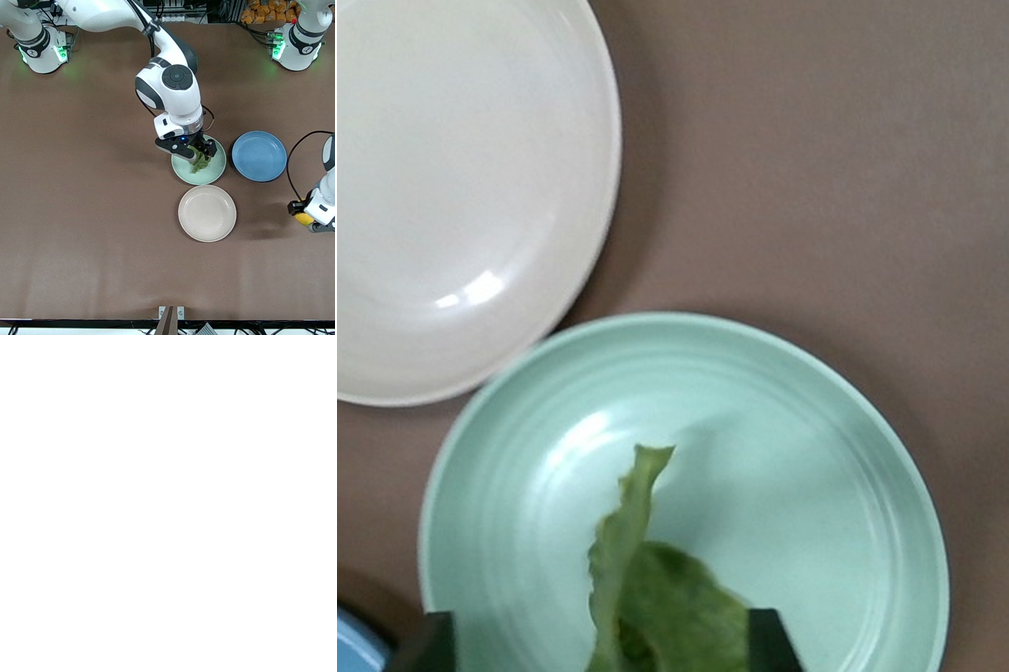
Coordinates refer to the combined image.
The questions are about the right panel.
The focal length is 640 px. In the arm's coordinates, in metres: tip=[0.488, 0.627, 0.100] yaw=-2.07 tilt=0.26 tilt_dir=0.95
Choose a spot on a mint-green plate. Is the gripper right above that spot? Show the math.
Mint-green plate: at (841, 477)
Going straight down, the gripper lands at: (670, 536)
Gap right in the image ≈ 0.061 m
Gap up in the image ≈ 0.025 m
Image right, in the arm's axes = (cos(yaw), sin(yaw)) = (cos(-2.07), sin(-2.07)) = (-0.479, -0.878)
Image up, in the arm's axes = (-sin(yaw), cos(yaw)) = (0.878, -0.479)
Move = gap right * image right + gap up * image up = 0.061 * (-0.479, -0.878) + 0.025 * (0.878, -0.479) = (-0.007, -0.066) m
Goal = tip + move = (0.488, 0.627) + (-0.007, -0.066) = (0.481, 0.561) m
Length of the move = sqrt((-0.007)^2 + (-0.066)^2) = 0.066 m
Lined up (within 0.02 m)? 0.066 >= 0.02, so no
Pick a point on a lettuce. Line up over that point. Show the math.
Lettuce: at (659, 660)
Going straight down, the gripper lands at: (670, 536)
Gap right in the image ≈ 0.003 m
Gap up in the image ≈ -0.034 m
Image right, in the arm's axes = (cos(yaw), sin(yaw)) = (cos(-2.07), sin(-2.07)) = (-0.479, -0.878)
Image up, in the arm's axes = (-sin(yaw), cos(yaw)) = (0.878, -0.479)
Move = gap right * image right + gap up * image up = 0.003 * (-0.479, -0.878) + (-0.034) * (0.878, -0.479) = (-0.031, 0.014) m
Goal = tip + move = (0.488, 0.627) + (-0.031, 0.014) = (0.457, 0.641) m
Length of the move = sqrt((-0.031)^2 + 0.014^2) = 0.034 m
Lined up to begin with (within 0.02 m)? 0.034 >= 0.02, so no
